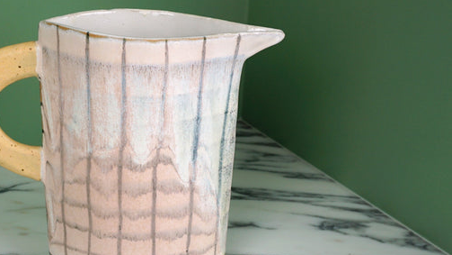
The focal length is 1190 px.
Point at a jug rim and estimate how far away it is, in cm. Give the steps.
Position in the image: (156, 13)
Opposite edges: (41, 21), (282, 31)
Span in pixels = √((282 - 41)² + (31 - 21)²) = 241 px
Real span ≈ 13.3 cm
Distance = focal length · real span / span in pixels = 1190 · 13.3 / 241 = 65.7 cm
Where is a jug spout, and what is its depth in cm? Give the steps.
Position in the image: (257, 39)
Opposite edges: (240, 44), (283, 32)
Span in pixels = √((283 - 240)² + (44 - 32)²) = 45 px
Real span ≈ 2.3 cm
Distance = focal length · real span / span in pixels = 1190 · 2.3 / 45 = 60.8 cm
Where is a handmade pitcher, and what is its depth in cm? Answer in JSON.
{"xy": [125, 141], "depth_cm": 60.5}
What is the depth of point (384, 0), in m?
0.72
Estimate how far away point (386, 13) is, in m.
0.72
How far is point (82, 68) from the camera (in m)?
0.60
